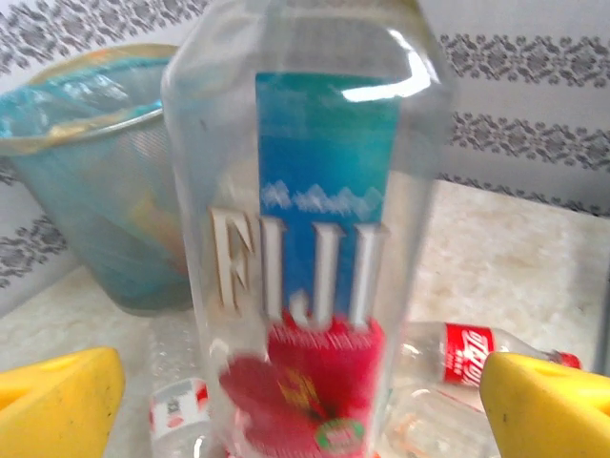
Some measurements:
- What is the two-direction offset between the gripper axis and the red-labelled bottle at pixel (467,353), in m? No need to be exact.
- Shift 0.17 meters right and 0.20 meters down.
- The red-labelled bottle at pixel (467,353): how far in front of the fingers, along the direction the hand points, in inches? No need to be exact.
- Close to 8 inches.
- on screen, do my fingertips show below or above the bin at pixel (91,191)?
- In the 2D image, the fingertips are below the bin at pixel (91,191).
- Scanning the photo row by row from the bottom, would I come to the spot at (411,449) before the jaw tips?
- Yes.
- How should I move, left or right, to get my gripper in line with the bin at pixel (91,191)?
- I'd say left.
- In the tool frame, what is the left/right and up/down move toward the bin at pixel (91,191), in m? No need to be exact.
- Shift 0.22 meters left and 0.06 meters down.
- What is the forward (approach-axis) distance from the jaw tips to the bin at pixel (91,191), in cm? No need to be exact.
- Around 30 centimeters forward.
